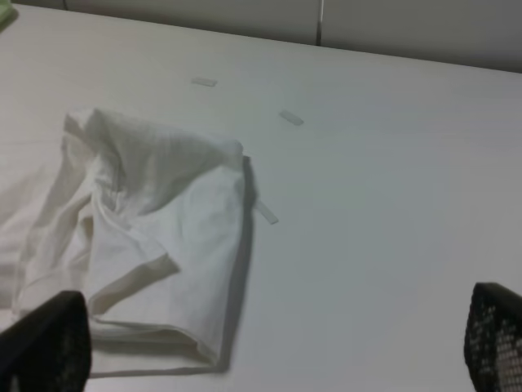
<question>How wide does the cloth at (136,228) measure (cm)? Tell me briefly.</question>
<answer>18.7 cm wide.</answer>
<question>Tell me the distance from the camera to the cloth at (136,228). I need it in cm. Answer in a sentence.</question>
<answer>That's 43.3 cm.</answer>
